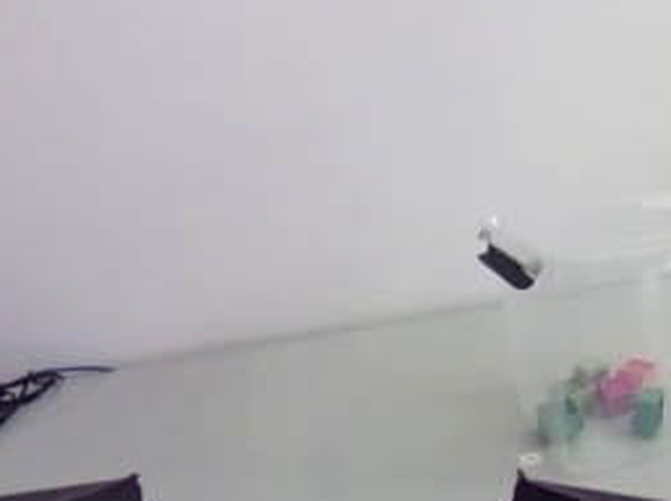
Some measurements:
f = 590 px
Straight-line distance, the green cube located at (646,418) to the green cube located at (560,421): 3 in.
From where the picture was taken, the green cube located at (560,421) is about 16 in away.
